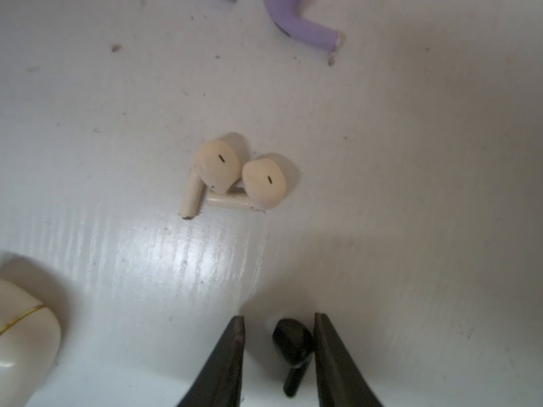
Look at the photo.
Query: how far is it the point at 29,349 to the point at 225,77
(in cm) Just the number.
Result: 11.7
Query: please estimate depth for the point at 362,72
(in cm) Just the number.
Result: 8.4
Query: Give me the range from the camera to the point at 307,87. (in cm) Just the number.
Result: 8.5
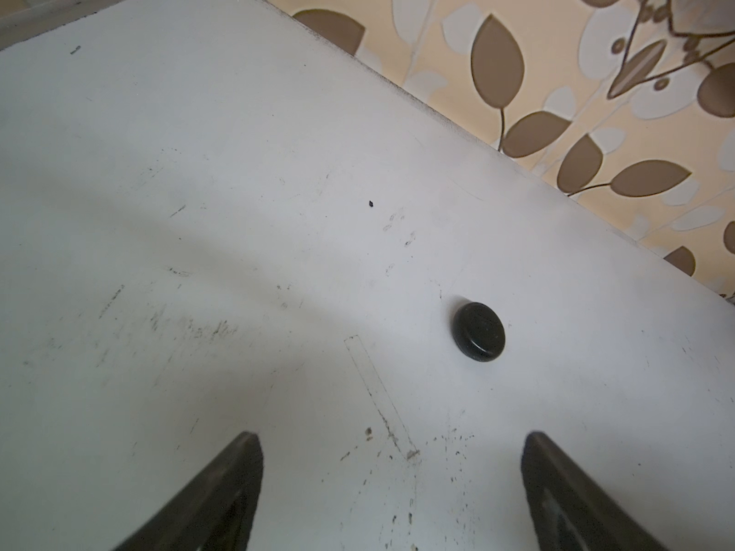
Query: how far is it the point at 618,221 to the point at 420,492
(in cm) Just the number.
Result: 63.4
Query: please estimate depth for the point at 378,131
(in cm) Just the number.
Result: 37.2
Query: Give me the range from the camera to the point at 716,338. (in cm) Just the number.
Result: 48.1
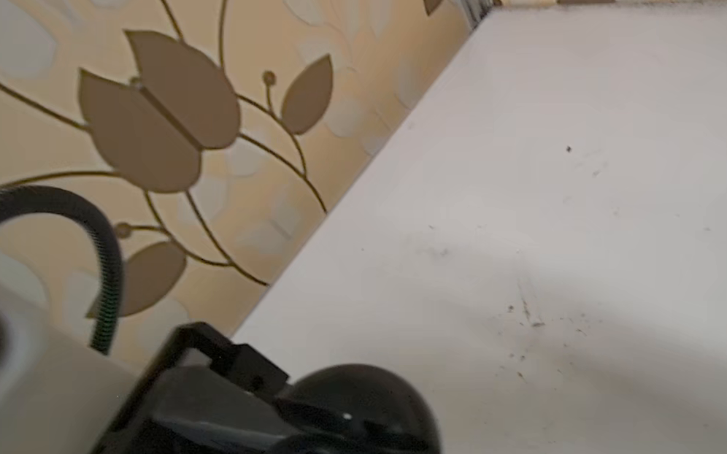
Query: how far is it the point at 166,360 to the point at 87,14
(in cm) Just the number.
Result: 45.3
Query: please estimate depth for the point at 166,360
(in cm) Just the number.
Result: 21.0
Query: Give me the range from the camera to the point at 298,126. (in cm) Just the number.
Result: 70.6
